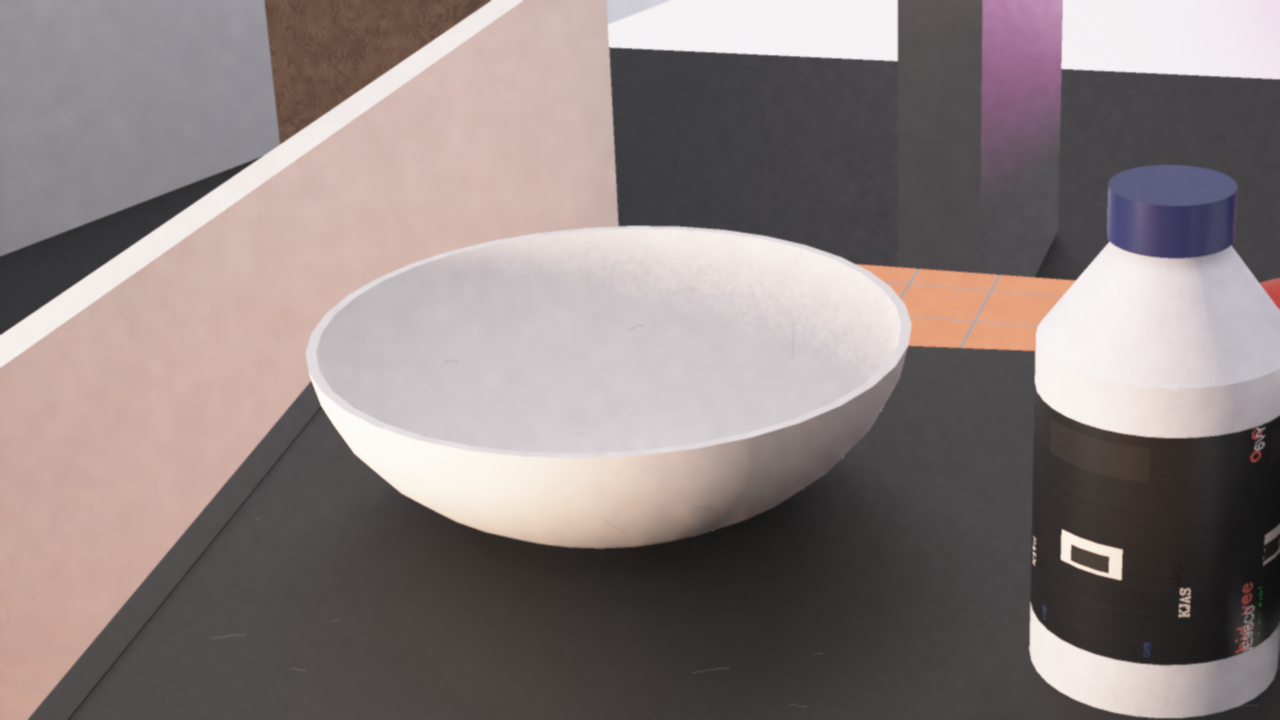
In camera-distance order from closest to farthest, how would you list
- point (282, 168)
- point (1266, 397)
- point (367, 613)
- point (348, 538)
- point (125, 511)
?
point (1266, 397) < point (367, 613) < point (348, 538) < point (125, 511) < point (282, 168)

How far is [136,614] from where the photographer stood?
667 millimetres

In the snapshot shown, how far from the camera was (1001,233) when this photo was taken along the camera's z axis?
143.89 inches

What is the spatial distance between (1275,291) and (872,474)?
130 millimetres

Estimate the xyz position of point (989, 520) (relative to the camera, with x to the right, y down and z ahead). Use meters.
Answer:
(0.101, 0.046, 0.697)

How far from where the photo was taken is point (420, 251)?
1419mm

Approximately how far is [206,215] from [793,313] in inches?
19.46

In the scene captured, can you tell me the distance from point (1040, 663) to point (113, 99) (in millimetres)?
4031

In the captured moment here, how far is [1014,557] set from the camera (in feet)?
2.21

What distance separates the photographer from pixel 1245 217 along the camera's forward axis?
4217 millimetres

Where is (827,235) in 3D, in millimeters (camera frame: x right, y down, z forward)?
(329, -218, 4229)

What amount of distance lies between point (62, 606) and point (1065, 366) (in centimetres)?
62.6

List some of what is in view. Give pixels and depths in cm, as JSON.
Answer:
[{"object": "bottle", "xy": [1159, 461], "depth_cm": 56.8}]

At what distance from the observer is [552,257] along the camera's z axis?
2.583ft

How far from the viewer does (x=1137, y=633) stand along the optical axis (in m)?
0.59

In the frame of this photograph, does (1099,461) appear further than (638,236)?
No

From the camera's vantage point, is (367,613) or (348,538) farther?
(348,538)

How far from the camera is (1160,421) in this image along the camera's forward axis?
0.56 meters
